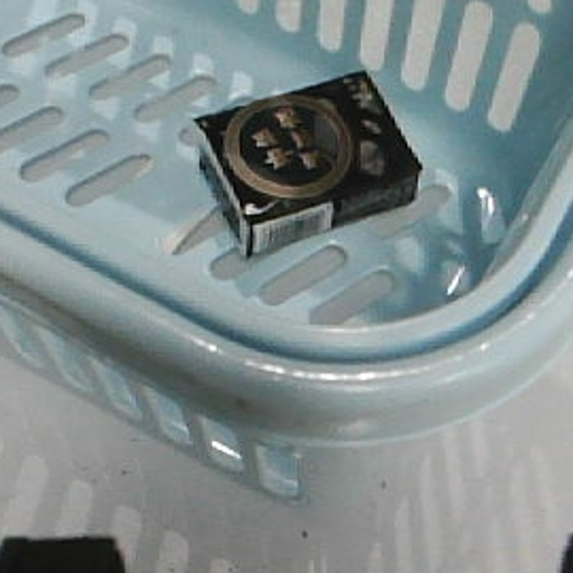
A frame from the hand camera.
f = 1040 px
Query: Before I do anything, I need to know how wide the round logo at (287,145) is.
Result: 4.8 cm
